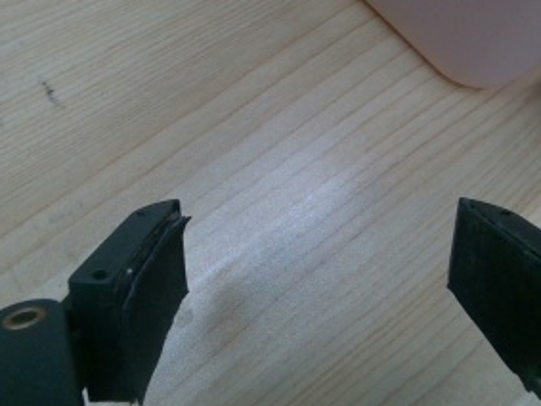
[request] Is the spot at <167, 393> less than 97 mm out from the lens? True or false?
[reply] False
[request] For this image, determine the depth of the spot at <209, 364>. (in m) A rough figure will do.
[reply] Around 0.13 m
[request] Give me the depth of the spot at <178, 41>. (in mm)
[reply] Around 168 mm
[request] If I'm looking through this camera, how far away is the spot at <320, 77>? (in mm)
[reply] Around 161 mm
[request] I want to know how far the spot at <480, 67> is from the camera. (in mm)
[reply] Around 147 mm
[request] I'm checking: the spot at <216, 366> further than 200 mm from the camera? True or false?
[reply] False
